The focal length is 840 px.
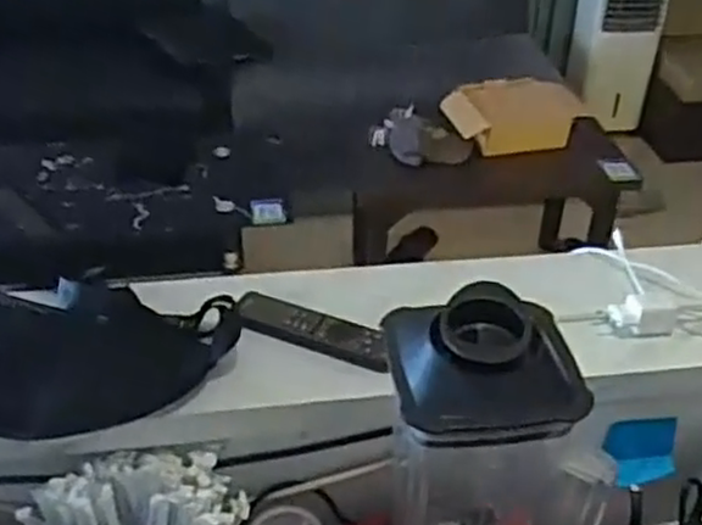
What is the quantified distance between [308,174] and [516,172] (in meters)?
0.580

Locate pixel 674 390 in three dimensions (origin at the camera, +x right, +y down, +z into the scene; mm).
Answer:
(324, 128, 821)

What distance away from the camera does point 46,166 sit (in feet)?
7.508

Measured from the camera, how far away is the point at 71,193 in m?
2.221

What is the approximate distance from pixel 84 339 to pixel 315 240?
5.631 ft

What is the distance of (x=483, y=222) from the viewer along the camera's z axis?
269.5 cm

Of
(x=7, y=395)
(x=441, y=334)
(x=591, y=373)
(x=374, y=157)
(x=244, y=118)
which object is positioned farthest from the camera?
(x=244, y=118)

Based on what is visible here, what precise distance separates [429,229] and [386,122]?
515 mm

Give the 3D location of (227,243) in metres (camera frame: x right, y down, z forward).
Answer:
(-0.317, -0.048, 2.195)

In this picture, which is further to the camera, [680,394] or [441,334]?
[680,394]

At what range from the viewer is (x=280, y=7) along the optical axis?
282.7cm

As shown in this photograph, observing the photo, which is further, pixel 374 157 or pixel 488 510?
pixel 374 157

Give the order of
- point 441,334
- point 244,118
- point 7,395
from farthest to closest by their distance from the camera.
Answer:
point 244,118 → point 7,395 → point 441,334

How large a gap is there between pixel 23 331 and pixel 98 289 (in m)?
0.083

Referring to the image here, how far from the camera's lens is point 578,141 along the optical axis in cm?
229.0

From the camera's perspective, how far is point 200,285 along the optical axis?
855 millimetres

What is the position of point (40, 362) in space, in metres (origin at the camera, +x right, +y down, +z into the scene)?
(-0.278, 0.090, 0.764)

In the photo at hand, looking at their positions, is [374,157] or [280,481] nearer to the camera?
[280,481]

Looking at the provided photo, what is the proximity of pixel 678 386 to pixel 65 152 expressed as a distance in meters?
1.945

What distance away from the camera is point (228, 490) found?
0.725 m

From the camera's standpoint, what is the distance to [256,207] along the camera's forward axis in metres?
2.187

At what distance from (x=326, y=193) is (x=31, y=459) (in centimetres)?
178.6

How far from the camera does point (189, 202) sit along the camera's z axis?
216.0cm
